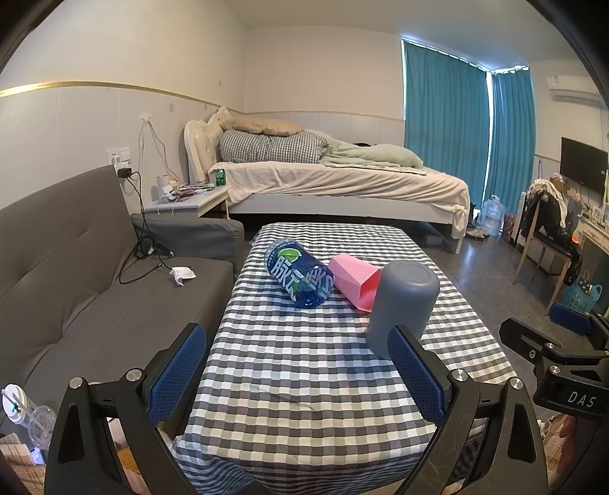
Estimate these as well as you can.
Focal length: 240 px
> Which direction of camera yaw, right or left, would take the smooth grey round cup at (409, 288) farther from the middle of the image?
left
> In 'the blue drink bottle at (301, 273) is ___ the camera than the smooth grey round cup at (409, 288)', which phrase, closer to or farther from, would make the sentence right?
farther from
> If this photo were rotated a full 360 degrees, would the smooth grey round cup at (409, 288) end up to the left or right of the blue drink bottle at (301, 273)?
right
